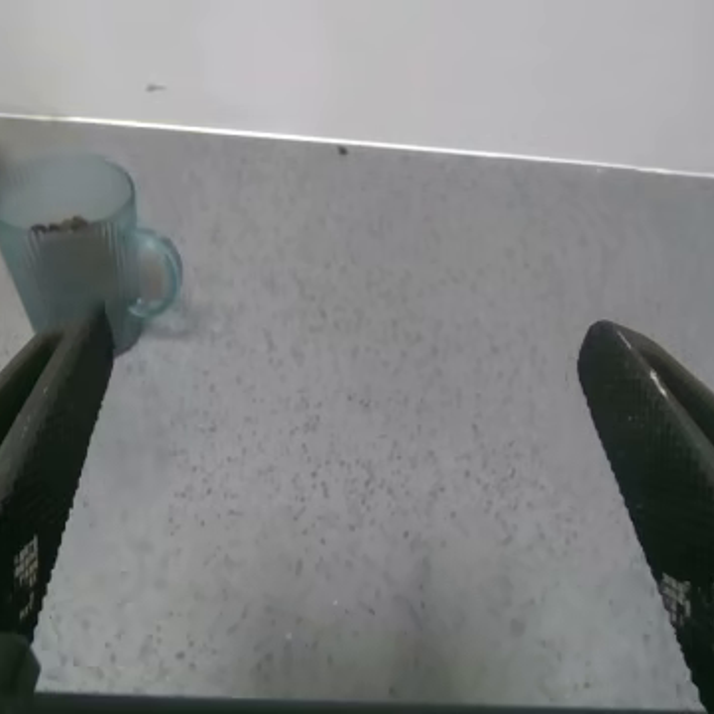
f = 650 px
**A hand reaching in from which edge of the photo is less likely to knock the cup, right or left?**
right

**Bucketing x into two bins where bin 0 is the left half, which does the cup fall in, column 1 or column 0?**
column 0

